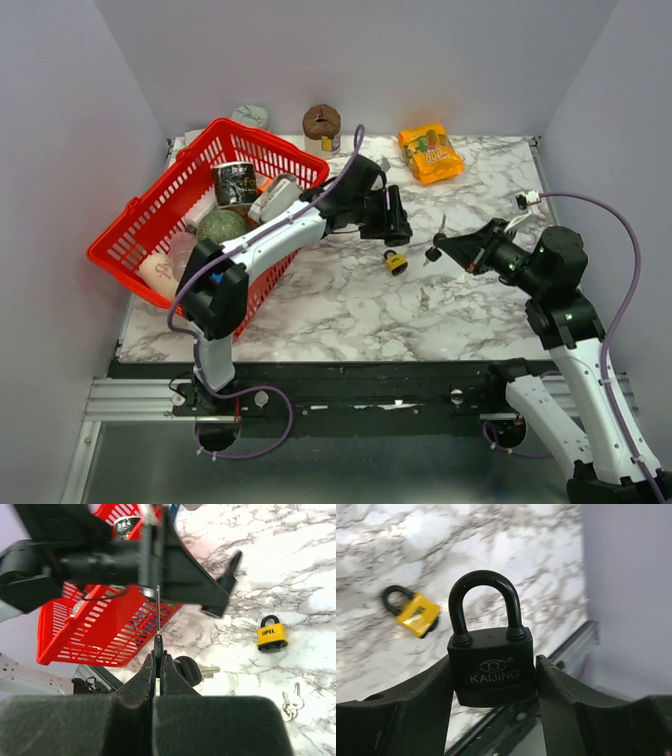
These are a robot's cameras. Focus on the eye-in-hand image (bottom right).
The breadth of the black padlock at <491, 653> is about 0.05 m.
